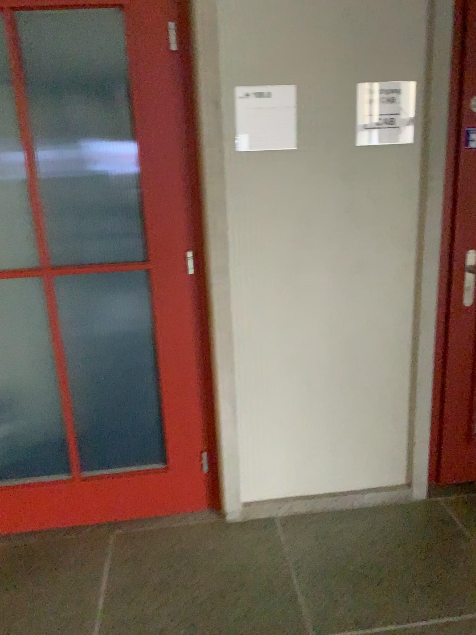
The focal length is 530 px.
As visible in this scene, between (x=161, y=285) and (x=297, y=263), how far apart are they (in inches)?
20.7

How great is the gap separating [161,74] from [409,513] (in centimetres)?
198

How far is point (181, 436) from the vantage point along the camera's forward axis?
2193mm

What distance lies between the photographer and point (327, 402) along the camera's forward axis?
2.17 meters

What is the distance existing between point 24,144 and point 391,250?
139 cm

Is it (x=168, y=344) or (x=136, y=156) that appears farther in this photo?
(x=168, y=344)

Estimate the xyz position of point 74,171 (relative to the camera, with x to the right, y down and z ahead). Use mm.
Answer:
(-587, -503, 1904)

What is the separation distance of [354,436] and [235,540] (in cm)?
65

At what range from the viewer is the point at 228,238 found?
6.38ft

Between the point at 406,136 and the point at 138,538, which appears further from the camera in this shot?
the point at 138,538

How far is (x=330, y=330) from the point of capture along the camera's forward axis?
6.84ft

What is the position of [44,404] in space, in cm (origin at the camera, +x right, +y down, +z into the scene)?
(-107, 52, 293)

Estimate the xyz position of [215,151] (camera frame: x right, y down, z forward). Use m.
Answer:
(-0.07, -0.55, 1.83)

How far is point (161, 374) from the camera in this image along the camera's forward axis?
2.11 metres

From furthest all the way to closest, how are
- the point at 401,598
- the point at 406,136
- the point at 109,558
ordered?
the point at 109,558, the point at 406,136, the point at 401,598

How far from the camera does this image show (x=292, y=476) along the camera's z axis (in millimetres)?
2240

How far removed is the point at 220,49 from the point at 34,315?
1.73 m

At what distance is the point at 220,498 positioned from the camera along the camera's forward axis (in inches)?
88.0

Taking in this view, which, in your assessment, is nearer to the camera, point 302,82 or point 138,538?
point 302,82

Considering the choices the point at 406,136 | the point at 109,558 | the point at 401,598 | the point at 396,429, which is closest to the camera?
the point at 401,598

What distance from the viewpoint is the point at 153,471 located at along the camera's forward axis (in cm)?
222

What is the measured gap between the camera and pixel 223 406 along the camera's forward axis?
210cm

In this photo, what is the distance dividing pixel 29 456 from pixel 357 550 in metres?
1.53
